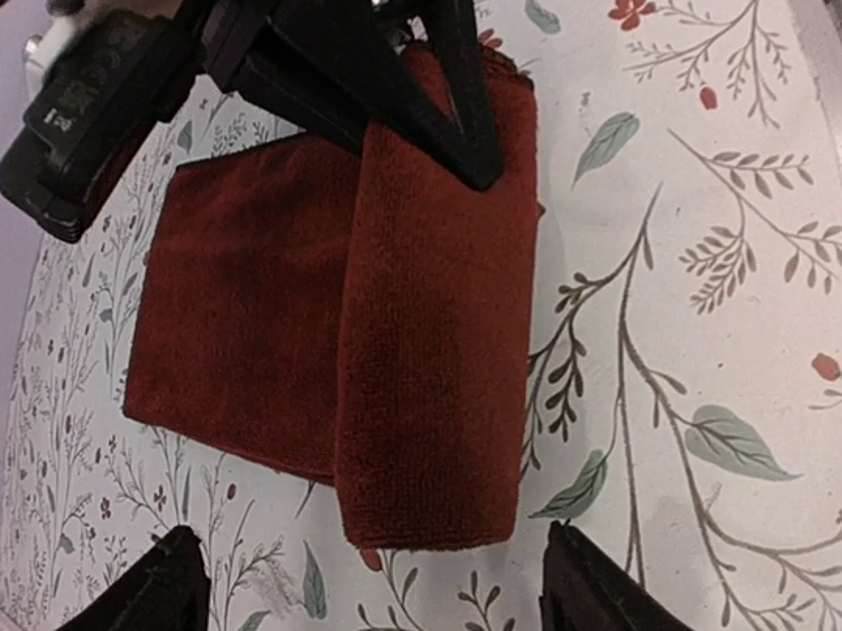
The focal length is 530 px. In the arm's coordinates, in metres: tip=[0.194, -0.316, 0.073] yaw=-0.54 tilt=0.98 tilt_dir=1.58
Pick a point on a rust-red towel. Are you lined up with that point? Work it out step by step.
Rust-red towel: pixel (371, 396)
Going straight down, the gripper lands at: (474, 534)
Gap right in the picture ≈ -0.015 m
Gap up in the picture ≈ 0.035 m
Picture right, in the arm's axes = (cos(yaw), sin(yaw)) = (cos(-0.54), sin(-0.54)) = (0.858, -0.514)
Picture up, in the arm's axes = (-sin(yaw), cos(yaw)) = (0.514, 0.858)
Move = gap right * picture right + gap up * picture up = -0.015 * (0.858, -0.514) + 0.035 * (0.514, 0.858) = (0.005, 0.038) m
New position = tip + move = (0.194, -0.316) + (0.005, 0.038) = (0.199, -0.278) m
Length of the move = sqrt(0.005^2 + 0.038^2) = 0.038 m
Lined up (within 0.02 m)? 0.038 >= 0.02, so no
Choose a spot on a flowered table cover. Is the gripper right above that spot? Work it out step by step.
Flowered table cover: pixel (697, 416)
Going straight down, the gripper lands at: (474, 534)
Gap right in the picture ≈ 0.055 m
Gap up in the picture ≈ 0.026 m
Picture right, in the arm's axes = (cos(yaw), sin(yaw)) = (cos(-0.54), sin(-0.54)) = (0.858, -0.514)
Picture up, in the arm's axes = (-sin(yaw), cos(yaw)) = (0.514, 0.858)
Move = gap right * picture right + gap up * picture up = 0.055 * (0.858, -0.514) + 0.026 * (0.514, 0.858) = (0.061, -0.006) m
New position = tip + move = (0.194, -0.316) + (0.061, -0.006) = (0.255, -0.322) m
Length of the move = sqrt(0.061^2 + (-0.006)^2) = 0.061 m
Lined up (within 0.02 m)? 0.061 >= 0.02, so no
